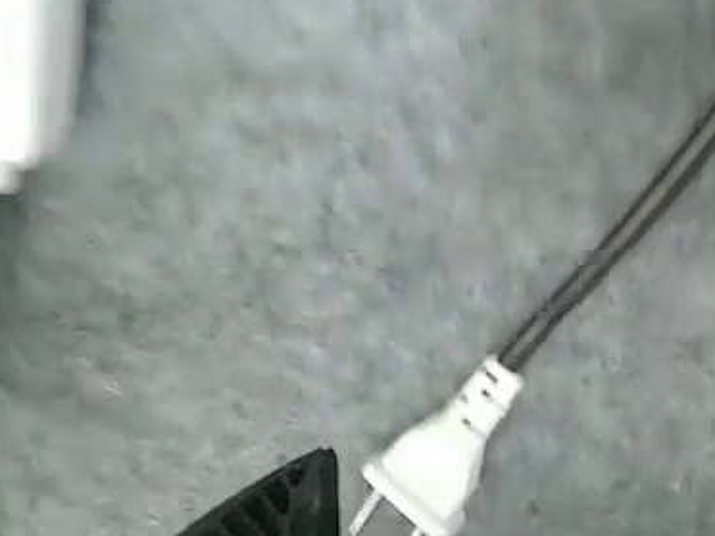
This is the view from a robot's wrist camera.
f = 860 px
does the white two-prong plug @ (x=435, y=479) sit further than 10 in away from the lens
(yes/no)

No.

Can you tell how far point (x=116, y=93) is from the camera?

17.4 cm.

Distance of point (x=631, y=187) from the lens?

Depth: 17.1 cm.

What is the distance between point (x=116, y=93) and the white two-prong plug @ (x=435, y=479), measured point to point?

My estimate is 10.0 cm.

